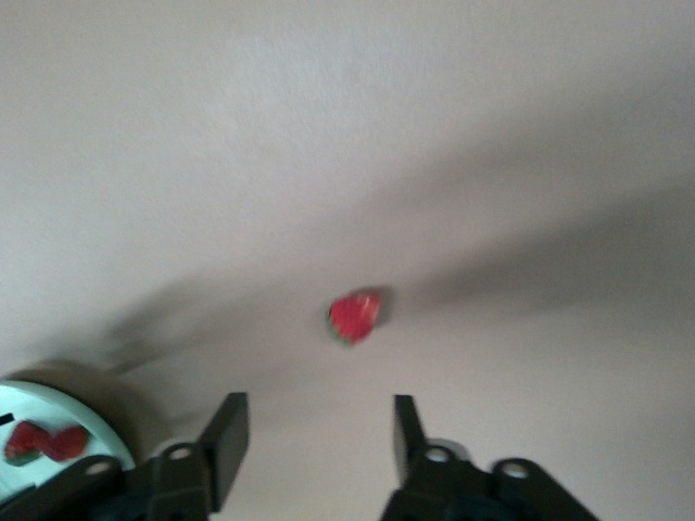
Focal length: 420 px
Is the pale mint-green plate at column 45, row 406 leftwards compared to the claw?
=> yes
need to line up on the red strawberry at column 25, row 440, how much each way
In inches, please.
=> left 10.2 inches and down 4.4 inches
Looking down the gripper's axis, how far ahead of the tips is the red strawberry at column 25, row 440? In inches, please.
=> 7.0 inches
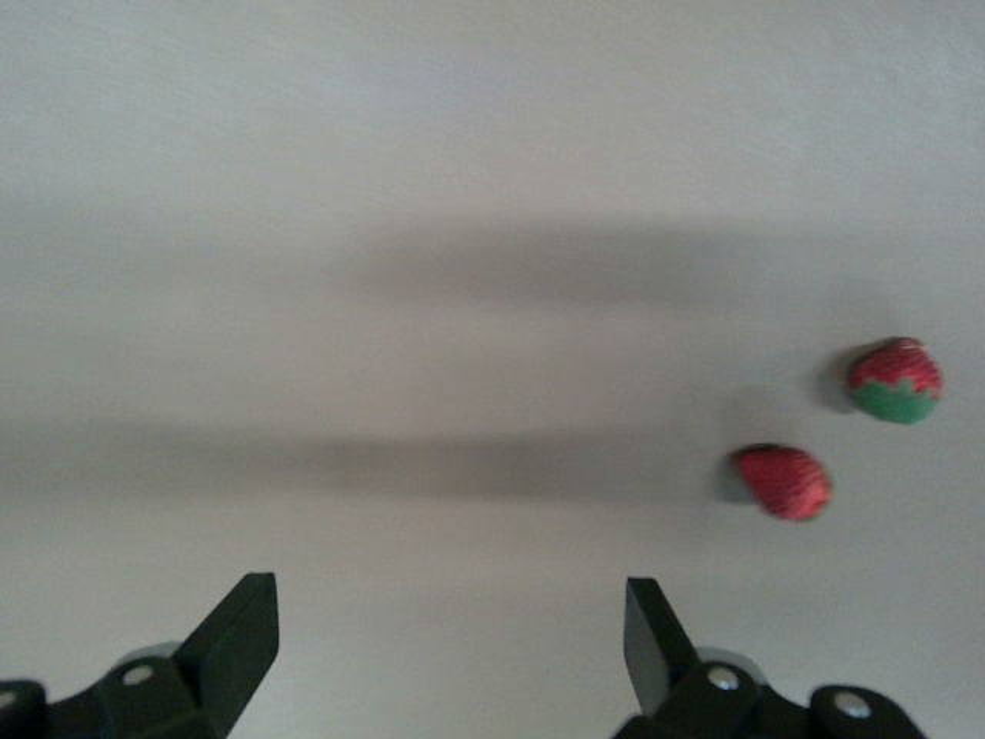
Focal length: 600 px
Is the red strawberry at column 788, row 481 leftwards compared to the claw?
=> no
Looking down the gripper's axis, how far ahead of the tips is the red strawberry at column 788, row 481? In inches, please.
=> 3.8 inches
